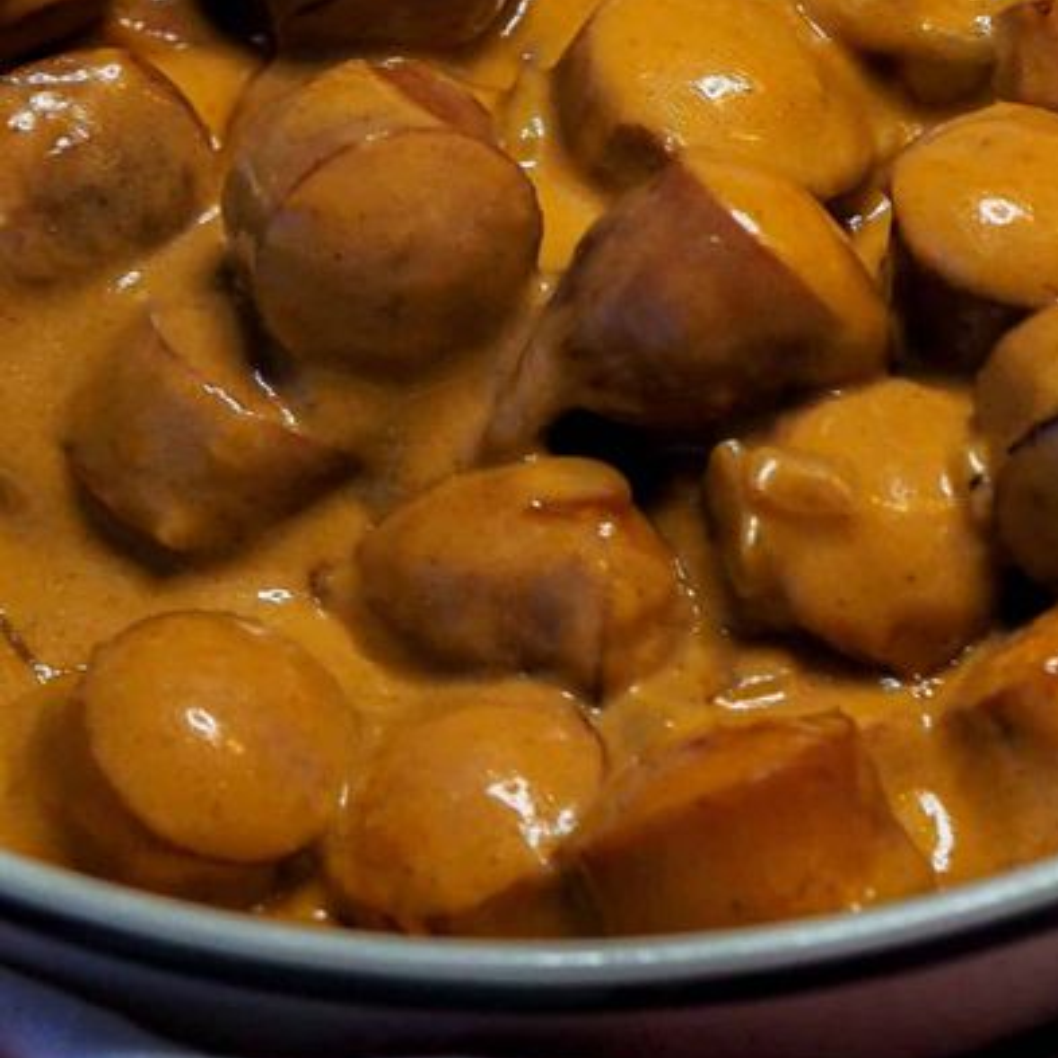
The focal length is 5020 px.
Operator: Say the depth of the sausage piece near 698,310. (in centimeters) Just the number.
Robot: 33.5
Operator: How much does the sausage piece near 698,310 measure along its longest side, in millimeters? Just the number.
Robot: 26
